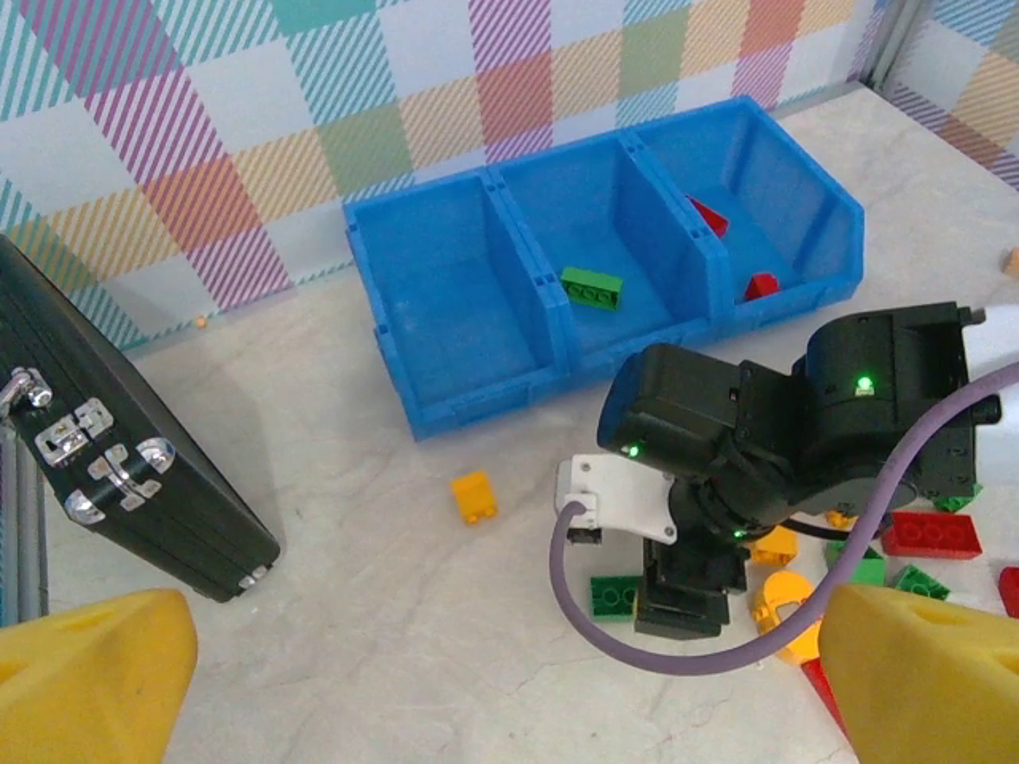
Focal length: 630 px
[request] In the real world, how wide is the orange lego located at x=472, y=489?
a: 3cm
b: 2cm
[reply] a
[request] Measure the orange lego located at x=472, y=489 to the black case located at x=129, y=476, straight line.
a: 50cm
b: 27cm
[reply] b
[request] Which of these is closer to the viewer: the orange lego located at x=472, y=489 or the black case located at x=129, y=476?
a: the black case
b: the orange lego
[reply] a
